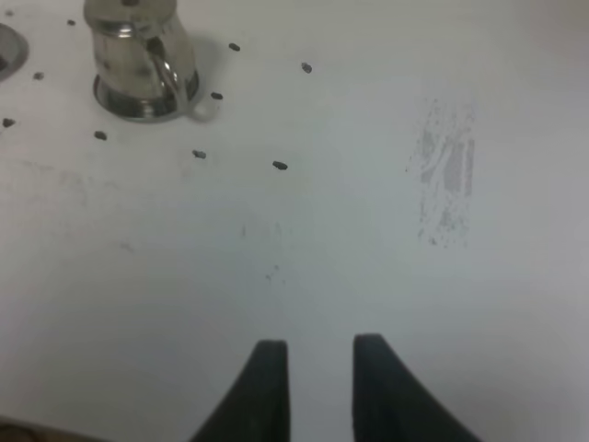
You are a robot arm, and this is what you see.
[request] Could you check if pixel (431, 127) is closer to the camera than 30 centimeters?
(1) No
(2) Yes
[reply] 1
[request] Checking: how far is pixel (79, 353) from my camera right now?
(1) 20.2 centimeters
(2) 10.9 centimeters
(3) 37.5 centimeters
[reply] 3
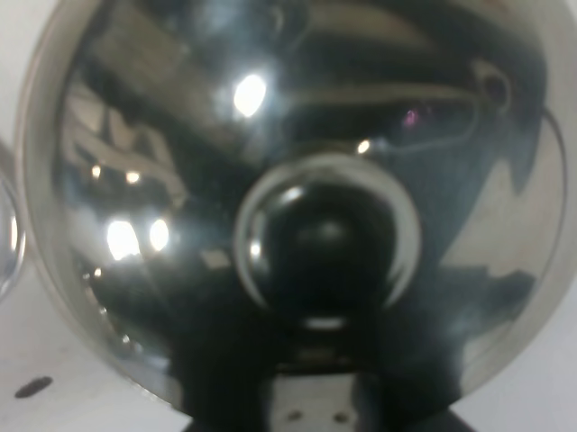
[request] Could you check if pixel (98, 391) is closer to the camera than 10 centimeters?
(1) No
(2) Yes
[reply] 1
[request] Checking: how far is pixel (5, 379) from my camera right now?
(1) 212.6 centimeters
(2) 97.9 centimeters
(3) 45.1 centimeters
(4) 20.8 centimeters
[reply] 4
